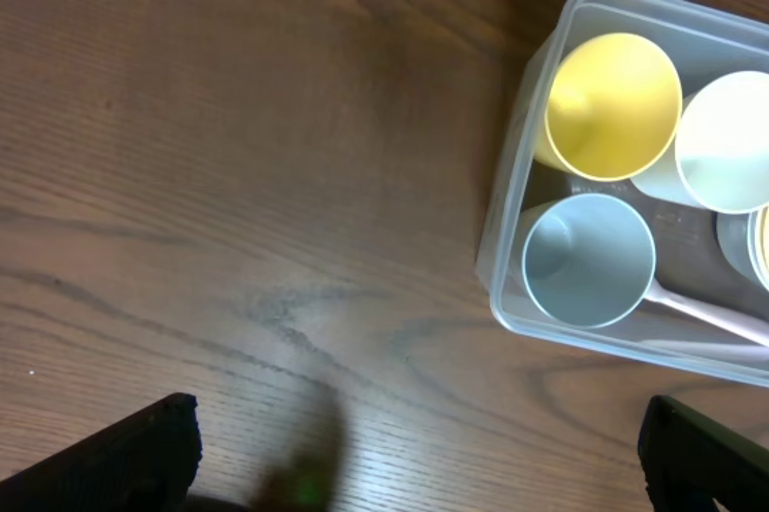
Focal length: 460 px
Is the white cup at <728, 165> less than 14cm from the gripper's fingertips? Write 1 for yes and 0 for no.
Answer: 0
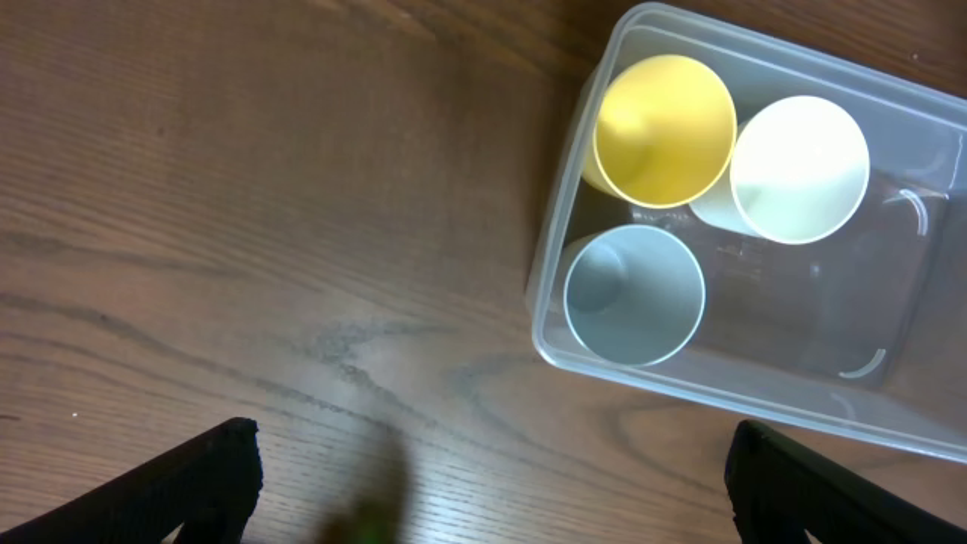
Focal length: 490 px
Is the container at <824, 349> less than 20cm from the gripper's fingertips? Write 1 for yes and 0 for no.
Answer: 0
